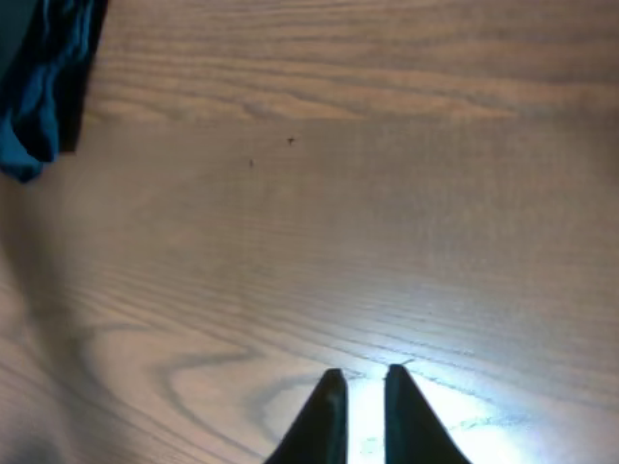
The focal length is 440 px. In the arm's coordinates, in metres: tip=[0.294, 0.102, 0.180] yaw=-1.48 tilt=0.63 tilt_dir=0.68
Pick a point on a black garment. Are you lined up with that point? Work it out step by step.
Black garment: at (14, 65)
Where the gripper would land if lowered vertically: (480, 322)
Gap right in the image ~ -0.368 m
Gap up in the image ~ 0.203 m
Image right, in the arm's axes = (cos(yaw), sin(yaw)) = (cos(-1.48), sin(-1.48)) = (0.091, -0.996)
Image up, in the arm's axes = (-sin(yaw), cos(yaw)) = (0.996, 0.091)
Move = gap right * image right + gap up * image up = -0.368 * (0.091, -0.996) + 0.203 * (0.996, 0.091) = (0.169, 0.385) m
Target = tip + move = (0.294, 0.102) + (0.169, 0.385) = (0.463, 0.487) m
Length of the move = sqrt(0.169**2 + 0.385**2) = 0.420 m
Lined up (within 0.02 m)? 0.420 >= 0.02, so no
